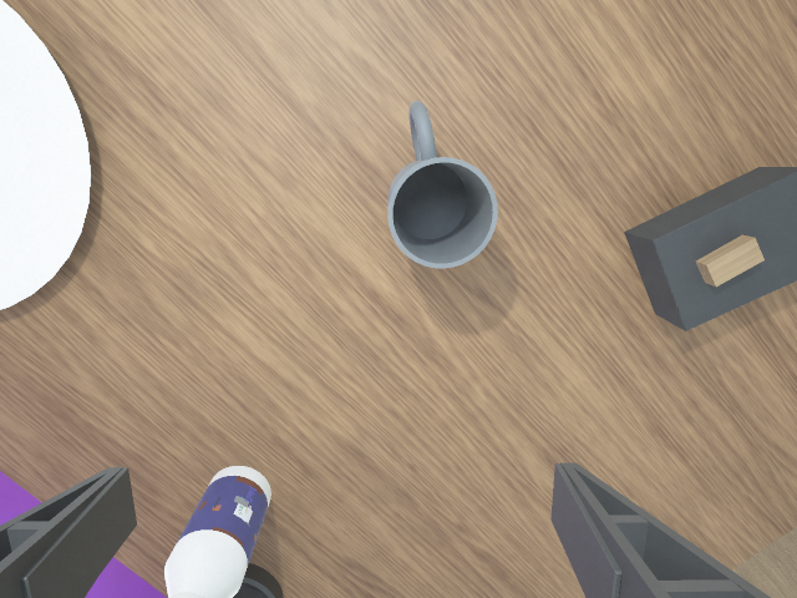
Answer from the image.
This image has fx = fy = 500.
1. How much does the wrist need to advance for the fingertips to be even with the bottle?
24.2 cm
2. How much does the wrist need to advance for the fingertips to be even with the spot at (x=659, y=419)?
33.4 cm
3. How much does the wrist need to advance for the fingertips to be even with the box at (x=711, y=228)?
28.2 cm
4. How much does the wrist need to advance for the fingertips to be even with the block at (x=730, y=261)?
27.0 cm
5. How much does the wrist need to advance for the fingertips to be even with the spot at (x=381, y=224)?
32.4 cm
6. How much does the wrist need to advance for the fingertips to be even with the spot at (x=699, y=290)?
28.3 cm
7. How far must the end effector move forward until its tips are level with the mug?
32.1 cm
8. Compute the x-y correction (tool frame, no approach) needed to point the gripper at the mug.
right by 4.4 cm, up by 3.4 cm
